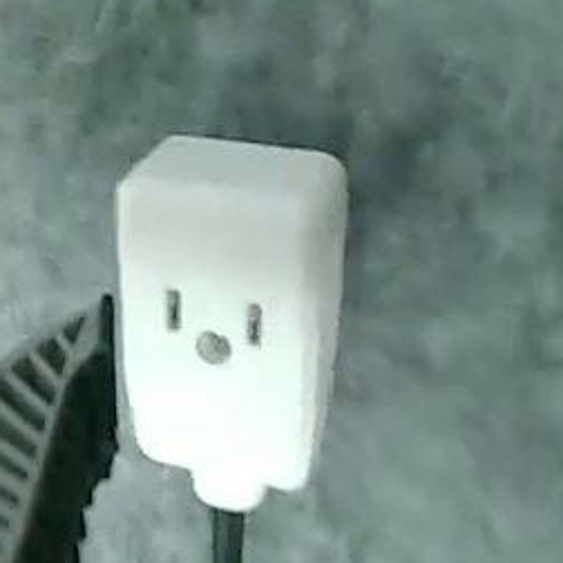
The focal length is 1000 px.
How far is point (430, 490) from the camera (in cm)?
16.3
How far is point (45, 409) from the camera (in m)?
0.102
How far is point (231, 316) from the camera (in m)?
0.144
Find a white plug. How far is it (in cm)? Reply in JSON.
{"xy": [231, 224], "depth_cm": 14.1}
